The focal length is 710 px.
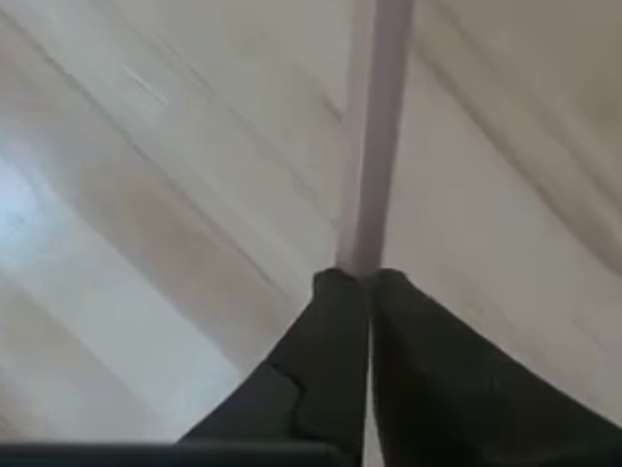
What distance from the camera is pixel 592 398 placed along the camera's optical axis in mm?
199

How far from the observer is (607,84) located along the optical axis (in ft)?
0.501

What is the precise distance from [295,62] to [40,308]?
0.134 metres

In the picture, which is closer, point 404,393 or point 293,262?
point 404,393

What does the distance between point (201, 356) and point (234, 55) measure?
4.13 inches

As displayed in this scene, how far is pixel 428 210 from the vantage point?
182 millimetres

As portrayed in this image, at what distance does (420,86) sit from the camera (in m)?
0.164

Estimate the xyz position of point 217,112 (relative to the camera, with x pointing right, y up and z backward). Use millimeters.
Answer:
(-25, 32, -184)

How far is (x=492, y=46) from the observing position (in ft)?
0.509

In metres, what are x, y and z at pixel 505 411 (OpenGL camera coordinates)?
(0.017, -0.016, -0.066)

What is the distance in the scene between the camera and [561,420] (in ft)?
0.211

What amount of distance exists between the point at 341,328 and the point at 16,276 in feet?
0.607

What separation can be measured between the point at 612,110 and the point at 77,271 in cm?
16.5

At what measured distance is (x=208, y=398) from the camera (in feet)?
0.800

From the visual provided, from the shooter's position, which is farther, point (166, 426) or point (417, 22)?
point (166, 426)

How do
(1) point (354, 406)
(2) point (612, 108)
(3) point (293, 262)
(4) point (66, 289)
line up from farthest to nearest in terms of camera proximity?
1. (4) point (66, 289)
2. (3) point (293, 262)
3. (2) point (612, 108)
4. (1) point (354, 406)

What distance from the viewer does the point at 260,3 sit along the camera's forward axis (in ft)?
0.538
